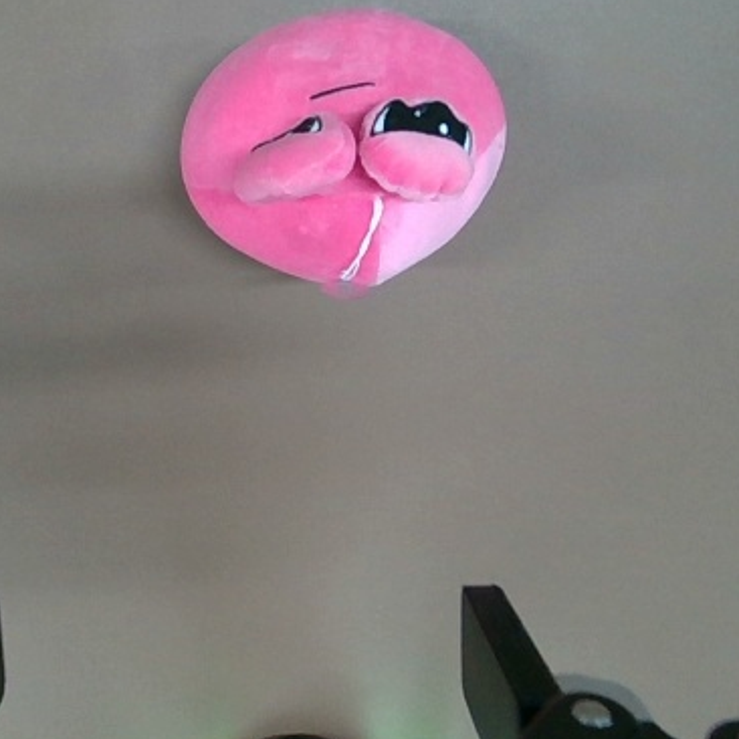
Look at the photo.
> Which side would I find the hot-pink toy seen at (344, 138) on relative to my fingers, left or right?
From what I can see, right.
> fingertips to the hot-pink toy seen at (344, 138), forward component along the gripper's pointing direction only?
20.8 cm forward.
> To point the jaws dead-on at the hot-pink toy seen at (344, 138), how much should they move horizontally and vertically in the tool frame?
Go 4.0 cm right and 11.9 cm up.
